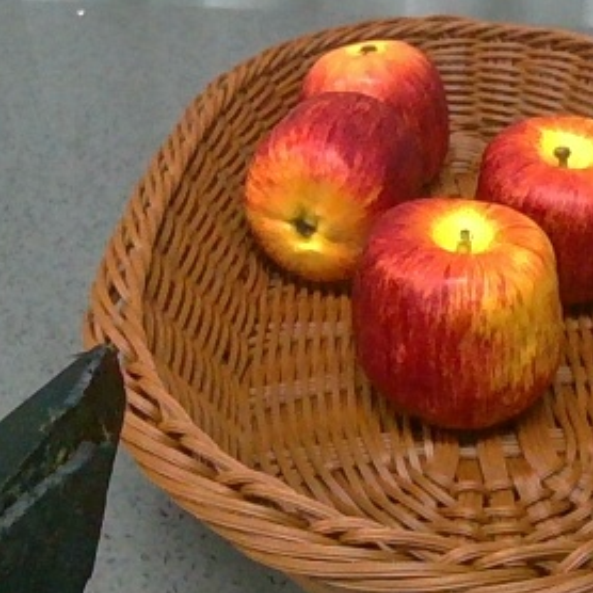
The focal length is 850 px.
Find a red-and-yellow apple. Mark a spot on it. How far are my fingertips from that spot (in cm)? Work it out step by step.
Where the fingertips would meet: at (464, 360), depth ≈ 10.2 cm
Red-and-yellow apple: at (335, 163), depth ≈ 30.8 cm
Forward = object depth - fingertip depth = 30.8 - 10.2 = 20.6 cm
Right of the fingertips ≈ -2.8 cm
Down from the fingertips ≈ -2.8 cm
Total distance = sqrt(forward^2 + right^2 + down^2) = sqrt(20.6^2 + (-2.8)^2 + (-2.8)^2) = 21.0 cm
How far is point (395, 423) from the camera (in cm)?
27.7
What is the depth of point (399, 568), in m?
0.17
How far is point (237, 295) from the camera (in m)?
0.32
